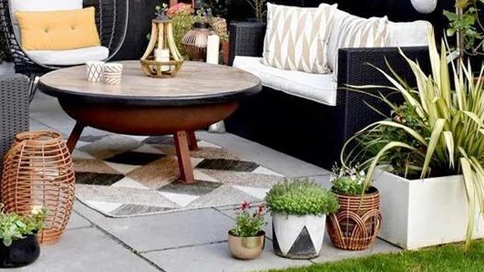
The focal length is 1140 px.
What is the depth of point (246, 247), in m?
4.62
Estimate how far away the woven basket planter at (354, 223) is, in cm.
478.9
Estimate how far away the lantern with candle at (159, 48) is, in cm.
632.8
